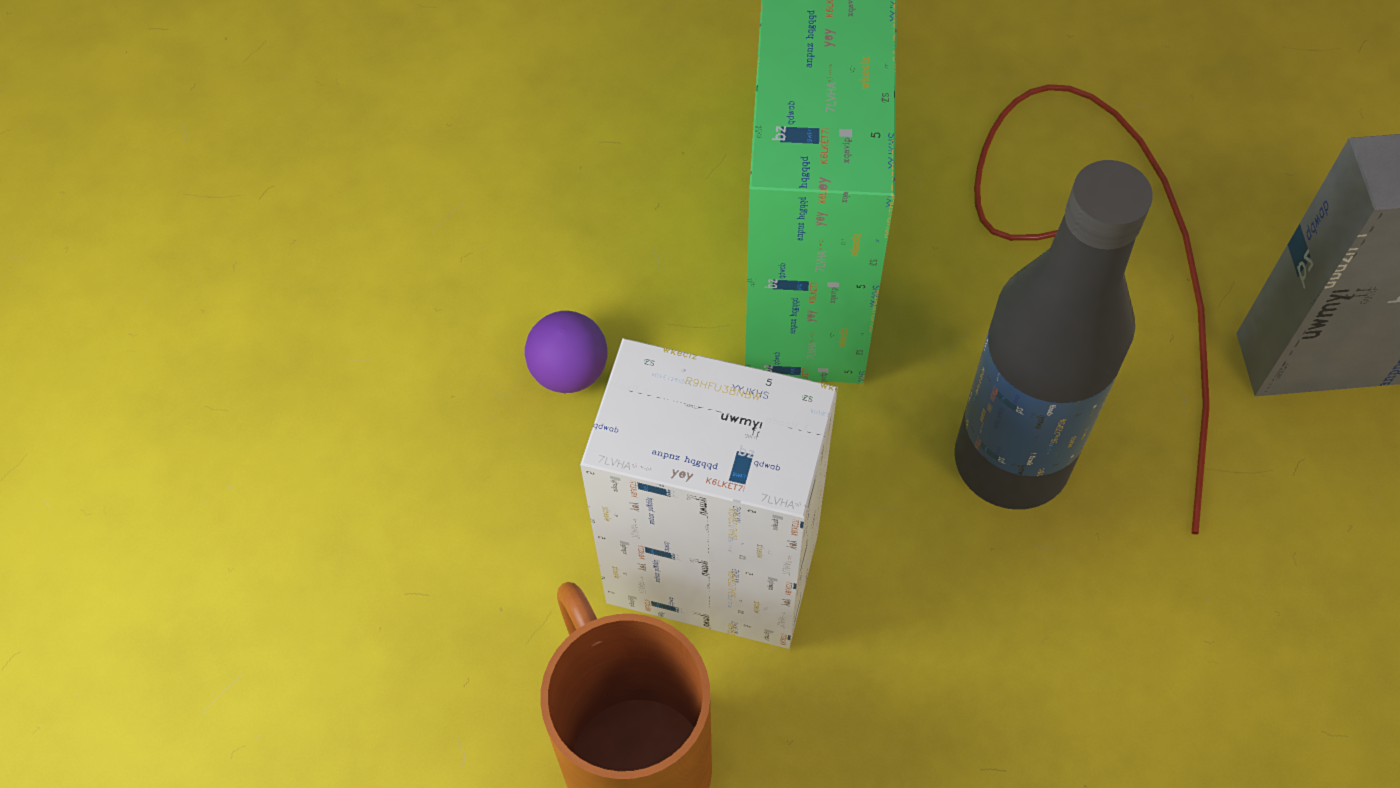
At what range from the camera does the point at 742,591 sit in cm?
69.8

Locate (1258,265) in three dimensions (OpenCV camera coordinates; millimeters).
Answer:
(305, -70, 849)

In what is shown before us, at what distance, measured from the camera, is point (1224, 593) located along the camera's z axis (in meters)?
0.76

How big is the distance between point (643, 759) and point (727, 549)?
126mm

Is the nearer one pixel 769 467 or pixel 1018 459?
pixel 769 467

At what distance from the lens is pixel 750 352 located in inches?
31.31

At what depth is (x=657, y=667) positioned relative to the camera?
0.69 m

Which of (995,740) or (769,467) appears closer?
(769,467)

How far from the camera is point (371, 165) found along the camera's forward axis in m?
0.89

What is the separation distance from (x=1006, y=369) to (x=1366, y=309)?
0.633ft

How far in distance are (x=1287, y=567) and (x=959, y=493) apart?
0.16m

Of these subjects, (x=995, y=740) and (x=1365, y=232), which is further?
(x=995, y=740)

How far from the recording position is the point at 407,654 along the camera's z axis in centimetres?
75.1

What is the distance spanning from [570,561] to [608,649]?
0.11 metres

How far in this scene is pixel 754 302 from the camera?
2.467 ft

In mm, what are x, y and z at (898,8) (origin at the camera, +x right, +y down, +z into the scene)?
(120, -233, 938)

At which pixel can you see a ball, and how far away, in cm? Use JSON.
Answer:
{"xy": [566, 351], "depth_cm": 78.3}

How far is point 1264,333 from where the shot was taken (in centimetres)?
79.0
